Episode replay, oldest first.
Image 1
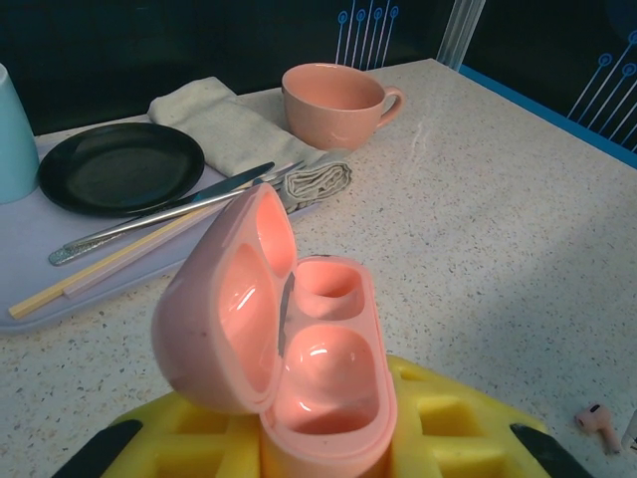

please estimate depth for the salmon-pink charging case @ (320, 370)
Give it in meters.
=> 0.07 m
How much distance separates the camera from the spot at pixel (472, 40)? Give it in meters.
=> 0.73 m
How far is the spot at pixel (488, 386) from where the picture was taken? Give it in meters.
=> 0.29 m
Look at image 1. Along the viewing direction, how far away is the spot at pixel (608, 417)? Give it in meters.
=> 0.27 m
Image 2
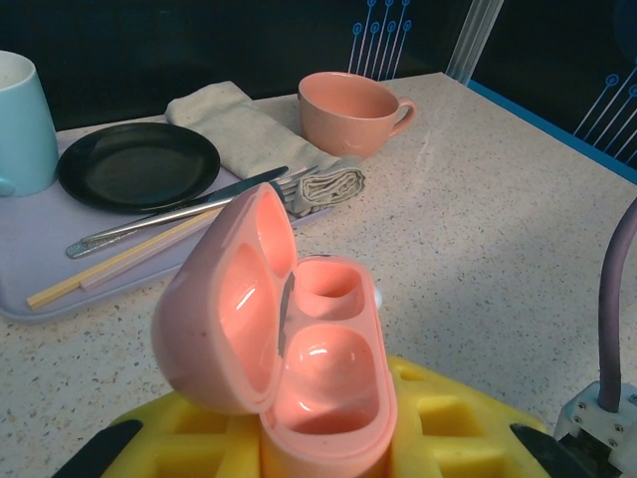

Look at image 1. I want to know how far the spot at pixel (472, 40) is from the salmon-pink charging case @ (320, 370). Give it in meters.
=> 0.83 m
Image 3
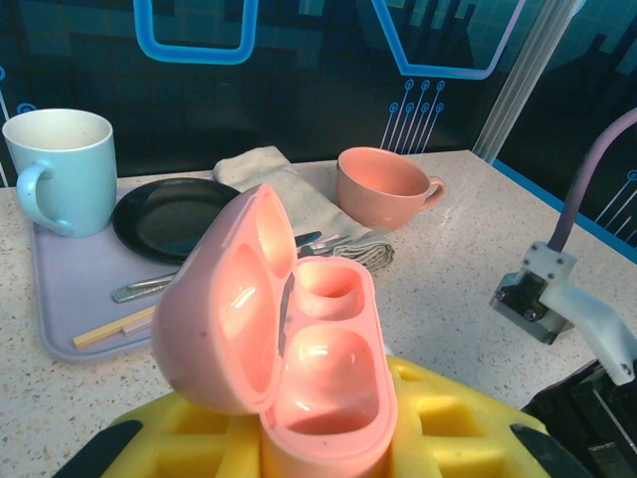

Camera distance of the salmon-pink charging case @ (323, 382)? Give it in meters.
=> 0.07 m
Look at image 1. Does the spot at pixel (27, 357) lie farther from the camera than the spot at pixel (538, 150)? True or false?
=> false
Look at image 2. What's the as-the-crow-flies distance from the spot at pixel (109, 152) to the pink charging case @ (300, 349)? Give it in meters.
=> 0.40 m
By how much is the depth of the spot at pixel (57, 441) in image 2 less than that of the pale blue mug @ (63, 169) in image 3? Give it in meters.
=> 0.10 m
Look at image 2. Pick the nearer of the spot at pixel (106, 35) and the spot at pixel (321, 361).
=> the spot at pixel (321, 361)
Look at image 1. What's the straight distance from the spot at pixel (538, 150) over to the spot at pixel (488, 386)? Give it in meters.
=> 0.39 m
